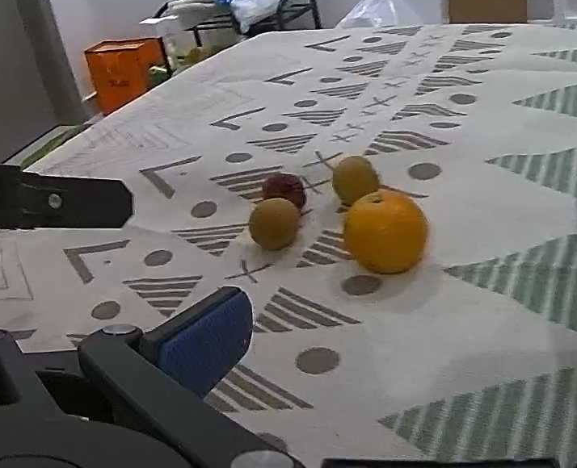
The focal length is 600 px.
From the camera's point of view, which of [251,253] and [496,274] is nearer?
[496,274]

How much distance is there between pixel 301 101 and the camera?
0.467 metres

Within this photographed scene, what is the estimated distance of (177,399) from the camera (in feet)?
0.253

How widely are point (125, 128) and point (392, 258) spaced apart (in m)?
0.332

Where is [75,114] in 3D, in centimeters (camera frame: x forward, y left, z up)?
(285.4, 108.6, 54.7)

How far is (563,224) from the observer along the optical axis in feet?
0.860

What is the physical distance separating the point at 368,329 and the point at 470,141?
151mm

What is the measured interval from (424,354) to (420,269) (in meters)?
0.054

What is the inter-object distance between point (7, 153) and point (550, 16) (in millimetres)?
2470

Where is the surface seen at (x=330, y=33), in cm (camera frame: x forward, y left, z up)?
(61.0, -3.9, 20.9)

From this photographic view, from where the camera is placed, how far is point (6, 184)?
19.6cm

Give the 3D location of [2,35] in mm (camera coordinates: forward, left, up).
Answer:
(2573, 1433, 871)

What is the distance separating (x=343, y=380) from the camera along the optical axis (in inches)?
9.13

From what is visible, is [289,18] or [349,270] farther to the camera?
[289,18]

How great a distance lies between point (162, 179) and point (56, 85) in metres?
2.694

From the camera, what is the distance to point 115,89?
2.662m

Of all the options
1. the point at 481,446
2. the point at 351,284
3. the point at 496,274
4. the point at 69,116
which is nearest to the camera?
the point at 481,446

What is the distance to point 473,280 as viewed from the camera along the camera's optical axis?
256 millimetres

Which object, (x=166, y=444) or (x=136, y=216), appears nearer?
(x=166, y=444)

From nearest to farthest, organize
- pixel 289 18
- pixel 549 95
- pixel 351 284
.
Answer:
pixel 351 284 < pixel 549 95 < pixel 289 18

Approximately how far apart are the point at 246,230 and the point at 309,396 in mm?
131

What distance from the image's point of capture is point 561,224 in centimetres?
26.3

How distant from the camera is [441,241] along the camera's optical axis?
0.930 ft
